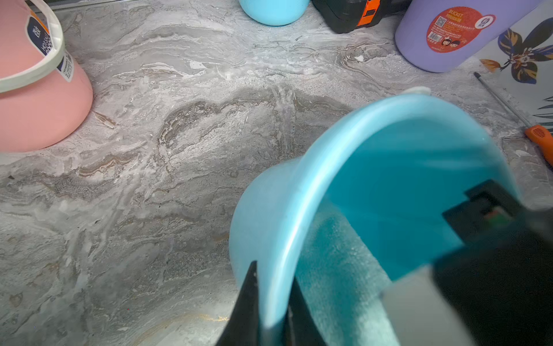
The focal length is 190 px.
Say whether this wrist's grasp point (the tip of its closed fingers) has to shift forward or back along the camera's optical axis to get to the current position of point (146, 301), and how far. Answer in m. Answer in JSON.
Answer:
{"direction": "forward", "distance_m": 0.140}

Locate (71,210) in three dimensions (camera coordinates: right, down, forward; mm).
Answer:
(-282, 61, 272)

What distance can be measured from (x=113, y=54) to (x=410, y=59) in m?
0.561

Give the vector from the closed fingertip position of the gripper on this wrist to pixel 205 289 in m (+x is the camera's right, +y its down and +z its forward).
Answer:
(-0.084, 0.095, 0.146)

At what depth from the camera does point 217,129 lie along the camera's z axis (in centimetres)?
31.2

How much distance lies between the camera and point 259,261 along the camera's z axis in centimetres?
7.4

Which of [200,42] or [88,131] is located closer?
[88,131]

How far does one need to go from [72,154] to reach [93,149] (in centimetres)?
3.2

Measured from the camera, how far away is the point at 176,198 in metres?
0.275

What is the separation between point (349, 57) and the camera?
382 mm

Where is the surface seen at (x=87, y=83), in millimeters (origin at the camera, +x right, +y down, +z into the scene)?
(-274, -112, 286)

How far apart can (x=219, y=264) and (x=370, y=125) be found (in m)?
0.246

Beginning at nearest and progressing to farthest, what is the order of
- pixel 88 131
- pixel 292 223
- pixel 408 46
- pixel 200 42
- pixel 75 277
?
pixel 292 223
pixel 75 277
pixel 88 131
pixel 200 42
pixel 408 46

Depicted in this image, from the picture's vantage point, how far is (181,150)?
0.970ft

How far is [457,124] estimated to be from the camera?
0.099m

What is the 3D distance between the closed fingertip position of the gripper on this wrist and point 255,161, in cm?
21.5

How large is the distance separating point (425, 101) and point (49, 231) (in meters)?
0.431

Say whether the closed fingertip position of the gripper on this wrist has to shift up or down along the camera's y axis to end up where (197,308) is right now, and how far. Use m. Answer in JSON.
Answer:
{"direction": "down", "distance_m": 0.113}

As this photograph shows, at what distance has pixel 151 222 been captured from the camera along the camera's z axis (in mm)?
264

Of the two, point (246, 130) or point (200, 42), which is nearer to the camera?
point (246, 130)

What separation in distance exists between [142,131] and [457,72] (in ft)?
2.015

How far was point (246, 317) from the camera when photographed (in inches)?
2.47

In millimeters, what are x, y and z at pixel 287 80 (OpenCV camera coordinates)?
(26, -143, 353)

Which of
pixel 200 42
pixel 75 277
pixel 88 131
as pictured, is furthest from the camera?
pixel 200 42

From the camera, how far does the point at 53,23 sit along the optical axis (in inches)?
9.18

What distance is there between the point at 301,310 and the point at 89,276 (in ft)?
1.030

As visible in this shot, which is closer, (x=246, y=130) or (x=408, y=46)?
(x=246, y=130)
